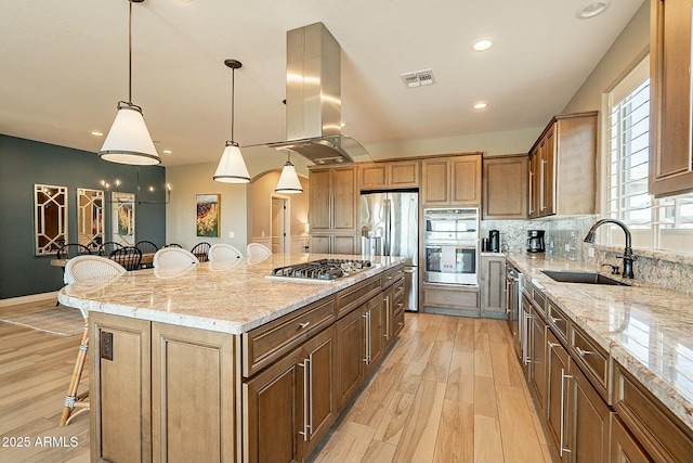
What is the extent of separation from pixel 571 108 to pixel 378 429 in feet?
12.9

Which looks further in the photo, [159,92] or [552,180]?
[159,92]

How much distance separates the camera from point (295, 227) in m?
9.38

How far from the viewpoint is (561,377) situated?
147cm

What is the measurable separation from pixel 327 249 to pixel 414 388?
3041mm

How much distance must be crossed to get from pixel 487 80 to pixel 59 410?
4476 mm

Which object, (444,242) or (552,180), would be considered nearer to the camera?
(552,180)

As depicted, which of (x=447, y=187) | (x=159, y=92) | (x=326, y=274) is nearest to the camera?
(x=326, y=274)

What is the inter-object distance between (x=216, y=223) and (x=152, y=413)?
606 centimetres

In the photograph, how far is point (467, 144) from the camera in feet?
16.4

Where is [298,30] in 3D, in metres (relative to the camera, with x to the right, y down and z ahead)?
(-0.35, -1.47, 2.29)

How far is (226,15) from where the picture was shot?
215 cm

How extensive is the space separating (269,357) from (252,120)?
383 centimetres

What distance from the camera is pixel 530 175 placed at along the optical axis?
4.22 meters

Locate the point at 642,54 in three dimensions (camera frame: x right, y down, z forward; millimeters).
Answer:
(1982, -1181, 2082)

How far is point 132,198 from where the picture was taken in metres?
6.73

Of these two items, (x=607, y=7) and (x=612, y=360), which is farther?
(x=607, y=7)

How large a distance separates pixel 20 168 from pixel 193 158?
2649 mm

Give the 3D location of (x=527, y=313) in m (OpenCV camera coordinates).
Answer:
(1.36, 0.62, 2.34)

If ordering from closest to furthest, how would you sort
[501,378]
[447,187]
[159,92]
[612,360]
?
1. [612,360]
2. [501,378]
3. [159,92]
4. [447,187]

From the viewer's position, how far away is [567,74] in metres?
2.98

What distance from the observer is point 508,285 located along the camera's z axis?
380 cm

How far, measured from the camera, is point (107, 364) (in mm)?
1436
